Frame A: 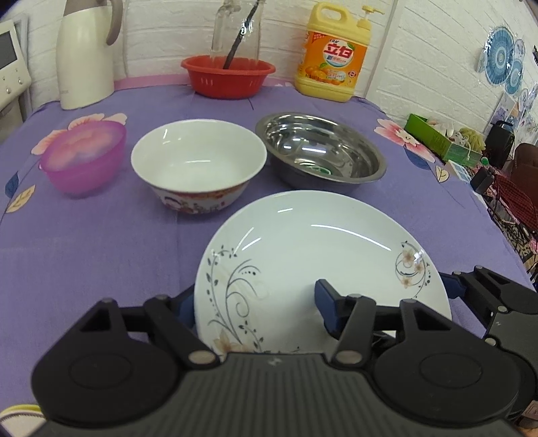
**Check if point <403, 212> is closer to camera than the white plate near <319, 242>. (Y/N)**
N

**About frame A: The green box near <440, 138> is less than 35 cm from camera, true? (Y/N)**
N

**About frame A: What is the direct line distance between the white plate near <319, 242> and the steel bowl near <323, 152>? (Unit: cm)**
Just about 14.4 cm.

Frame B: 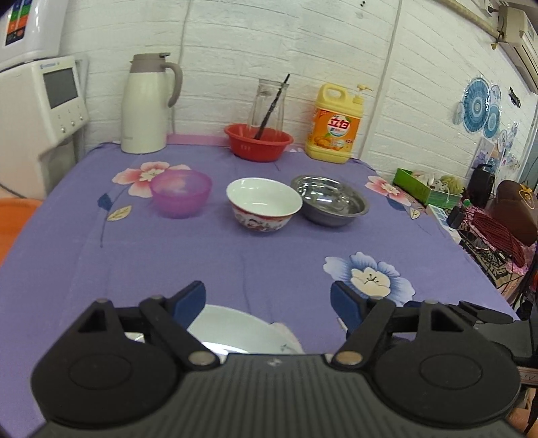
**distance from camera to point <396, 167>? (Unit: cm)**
Roughly 97.2 cm from the viewpoint.

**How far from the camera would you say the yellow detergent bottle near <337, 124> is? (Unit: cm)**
That's 67.6 cm.

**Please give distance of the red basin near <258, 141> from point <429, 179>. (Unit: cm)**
About 75.8 cm apart.

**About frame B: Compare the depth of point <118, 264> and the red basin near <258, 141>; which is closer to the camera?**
Looks like point <118, 264>.

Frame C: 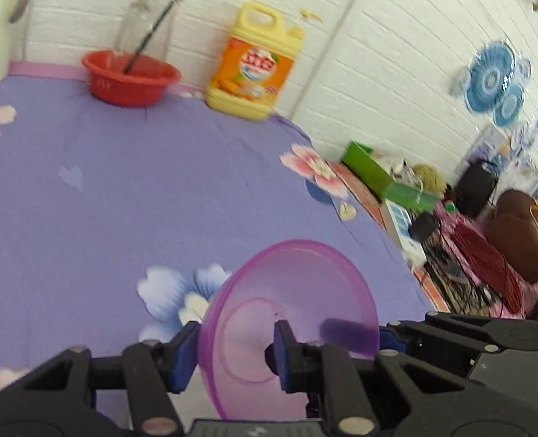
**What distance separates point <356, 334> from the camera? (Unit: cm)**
The depth is 16.1 cm.

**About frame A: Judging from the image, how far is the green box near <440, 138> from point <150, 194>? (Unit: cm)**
Best guess: 81.1 cm.

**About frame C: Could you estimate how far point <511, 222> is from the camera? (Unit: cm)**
Depth: 106.8 cm.

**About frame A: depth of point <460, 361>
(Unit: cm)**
Looks like 4.7 cm.

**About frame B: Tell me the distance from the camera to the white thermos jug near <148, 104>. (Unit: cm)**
I'd estimate 49.0 cm.

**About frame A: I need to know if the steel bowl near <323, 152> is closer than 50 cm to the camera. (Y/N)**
Y

